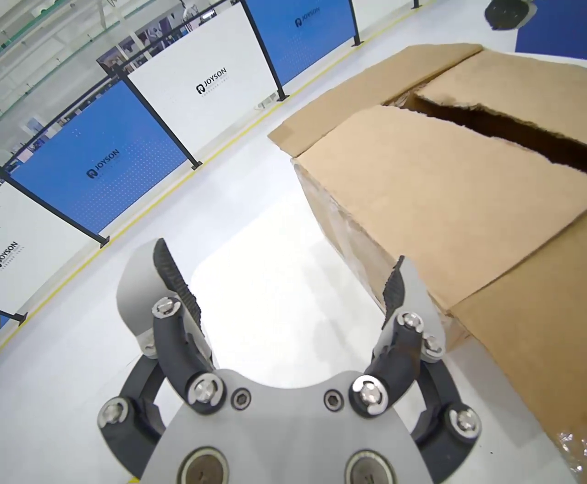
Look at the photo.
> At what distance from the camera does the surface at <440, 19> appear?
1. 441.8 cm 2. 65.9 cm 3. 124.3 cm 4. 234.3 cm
4.
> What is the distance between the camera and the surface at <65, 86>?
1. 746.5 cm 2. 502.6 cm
2.
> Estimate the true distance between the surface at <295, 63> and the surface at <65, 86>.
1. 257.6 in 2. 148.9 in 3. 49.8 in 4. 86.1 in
1.
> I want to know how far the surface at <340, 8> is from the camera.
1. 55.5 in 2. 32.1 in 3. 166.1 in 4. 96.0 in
4.
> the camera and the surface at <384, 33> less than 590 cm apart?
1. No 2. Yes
2.
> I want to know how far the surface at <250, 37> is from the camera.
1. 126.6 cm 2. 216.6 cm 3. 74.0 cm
2.
